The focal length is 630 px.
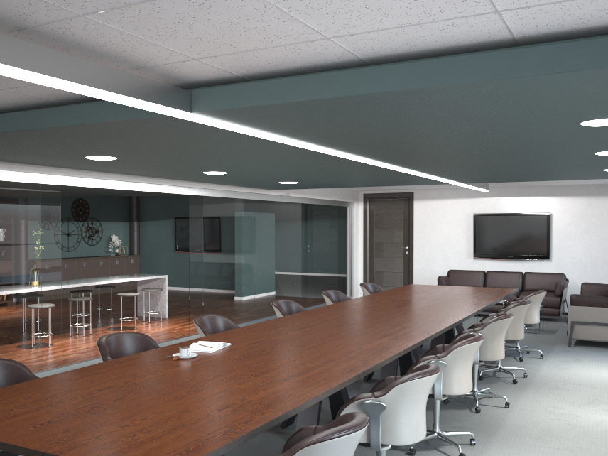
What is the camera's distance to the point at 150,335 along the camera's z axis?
8.49 meters

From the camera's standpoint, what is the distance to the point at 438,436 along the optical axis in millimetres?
4116

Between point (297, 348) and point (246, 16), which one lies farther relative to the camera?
point (297, 348)

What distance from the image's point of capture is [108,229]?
48.0 ft

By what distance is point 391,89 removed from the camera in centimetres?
266

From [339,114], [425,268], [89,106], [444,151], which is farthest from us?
[425,268]

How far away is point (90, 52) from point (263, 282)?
23.3ft

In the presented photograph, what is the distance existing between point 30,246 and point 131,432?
4.06 m

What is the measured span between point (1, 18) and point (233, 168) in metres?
3.91

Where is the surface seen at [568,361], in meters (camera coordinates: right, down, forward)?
(2.88, 1.46, 6.86)

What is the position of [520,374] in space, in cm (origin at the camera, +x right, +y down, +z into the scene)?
(215, 146, 626)

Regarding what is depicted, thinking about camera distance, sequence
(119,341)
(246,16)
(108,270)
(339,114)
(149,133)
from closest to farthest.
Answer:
(246,16) → (339,114) → (149,133) → (119,341) → (108,270)

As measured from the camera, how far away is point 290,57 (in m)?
2.73

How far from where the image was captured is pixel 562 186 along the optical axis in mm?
10915

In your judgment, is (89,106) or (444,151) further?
(444,151)

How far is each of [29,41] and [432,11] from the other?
5.10 ft

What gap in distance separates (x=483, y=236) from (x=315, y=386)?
29.7 ft

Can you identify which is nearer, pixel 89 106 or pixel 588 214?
pixel 89 106

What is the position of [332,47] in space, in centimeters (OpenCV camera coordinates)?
(12, -73, 259)

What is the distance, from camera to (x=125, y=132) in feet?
12.4

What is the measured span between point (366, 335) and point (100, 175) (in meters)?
3.54

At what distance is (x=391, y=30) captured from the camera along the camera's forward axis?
237cm

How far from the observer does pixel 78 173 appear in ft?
20.4
